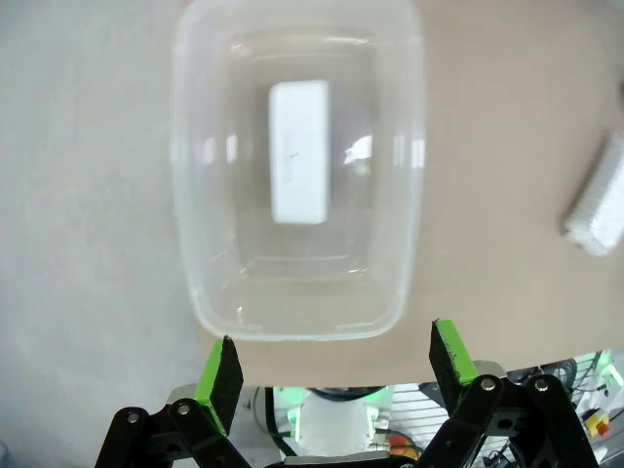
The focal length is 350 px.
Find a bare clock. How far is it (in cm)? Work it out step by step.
Pixel: (300, 150)
Edge pixels: (298, 81), (298, 223)
Span in pixels = 223 - 81 = 142 px
Physical span: about 13.7 cm
Distance = focal length * physical span / span in pixels = 350 * 13.7 / 142 = 33.8 cm
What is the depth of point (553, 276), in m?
0.43
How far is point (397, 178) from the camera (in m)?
0.34
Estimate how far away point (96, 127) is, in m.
0.45
